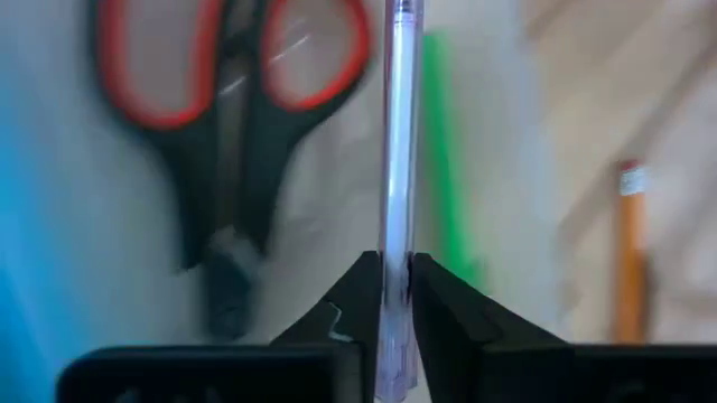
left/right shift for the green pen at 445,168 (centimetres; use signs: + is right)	2.3
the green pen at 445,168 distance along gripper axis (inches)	1.8
